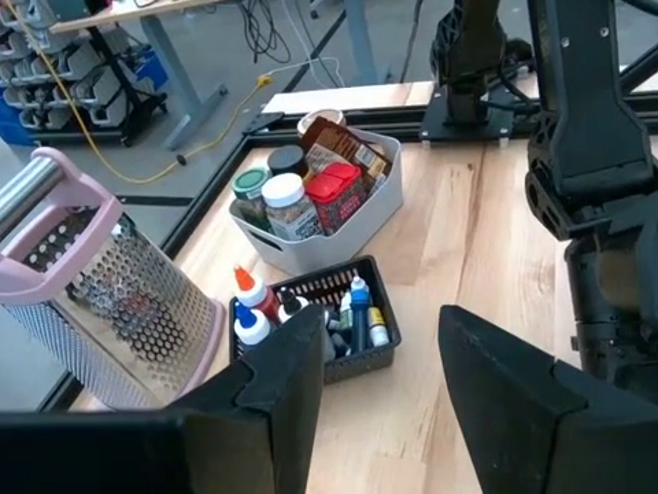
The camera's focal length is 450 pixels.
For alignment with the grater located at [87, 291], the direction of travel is left.
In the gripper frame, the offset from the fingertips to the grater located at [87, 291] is 22.1 cm to the left, 9.9 cm down and 23.1 cm forward.
